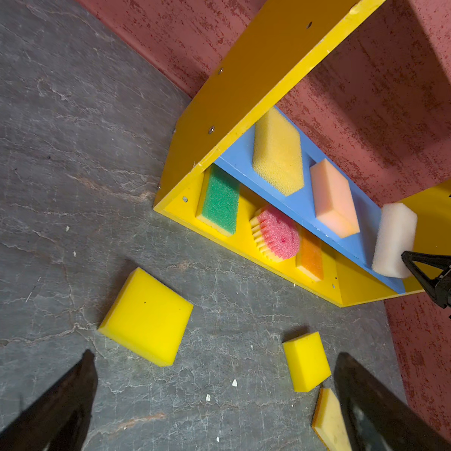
Operator: If this image were a map with north pointing up, which of the yellow sponge at (277, 141) or the green-topped sponge at (217, 212) would lie further north?
Robot: the yellow sponge
Operator: In a left-right flipped copy of this image, is the gripper to the right or left of the yellow sponge at (277, 141)?
Robot: right
